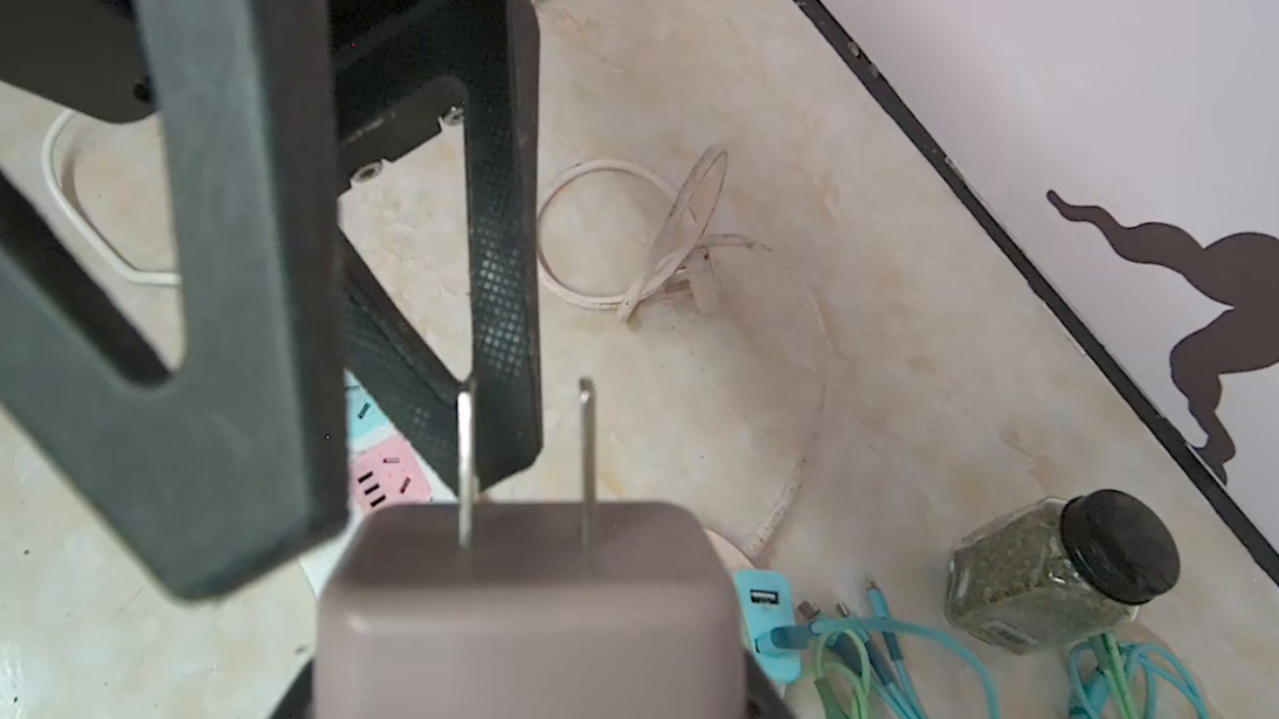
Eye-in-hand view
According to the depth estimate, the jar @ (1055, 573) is 34.6 centimetres from the camera.
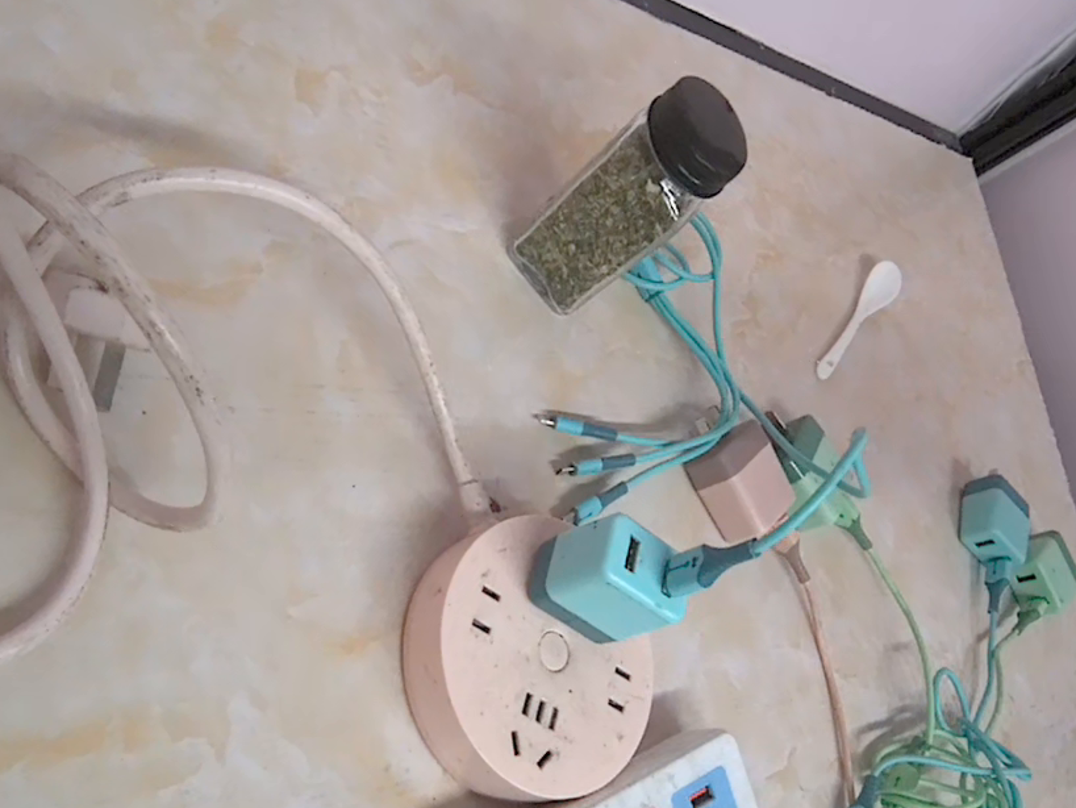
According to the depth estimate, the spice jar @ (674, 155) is 34.1 centimetres from the camera.
